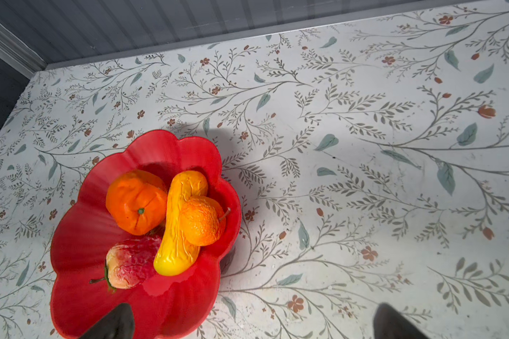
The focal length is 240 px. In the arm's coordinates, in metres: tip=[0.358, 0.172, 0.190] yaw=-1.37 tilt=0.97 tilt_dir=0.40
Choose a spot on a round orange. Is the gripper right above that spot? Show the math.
Round orange: at (200, 217)
Spot straight below the gripper: (301, 314)
Gap right in the image ≈ -0.090 m
Gap up in the image ≈ 0.086 m
Image right, in the arm's axes = (cos(yaw), sin(yaw)) = (cos(-1.37), sin(-1.37)) = (0.199, -0.980)
Image up, in the arm's axes = (-sin(yaw), cos(yaw)) = (0.980, 0.199)
Move = gap right * image right + gap up * image up = -0.090 * (0.199, -0.980) + 0.086 * (0.980, 0.199) = (0.066, 0.105) m
Goal = tip + move = (0.358, 0.172) + (0.066, 0.105) = (0.424, 0.277) m
Distance to move = sqrt(0.066^2 + 0.105^2) = 0.124 m
Lined up (within 0.02 m)? 0.124 >= 0.02, so no
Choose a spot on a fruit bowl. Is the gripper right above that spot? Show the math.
Fruit bowl: at (172, 302)
Spot straight below the gripper: (301, 314)
Gap right in the image ≈ -0.143 m
Gap up in the image ≈ 0.012 m
Image right, in the arm's axes = (cos(yaw), sin(yaw)) = (cos(-1.37), sin(-1.37)) = (0.199, -0.980)
Image up, in the arm's axes = (-sin(yaw), cos(yaw)) = (0.980, 0.199)
Move = gap right * image right + gap up * image up = -0.143 * (0.199, -0.980) + 0.012 * (0.980, 0.199) = (-0.017, 0.143) m
Goal = tip + move = (0.358, 0.172) + (-0.017, 0.143) = (0.341, 0.315) m
Distance to move = sqrt((-0.017)^2 + 0.143^2) = 0.144 m
Lined up (within 0.02 m)? 0.144 >= 0.02, so no
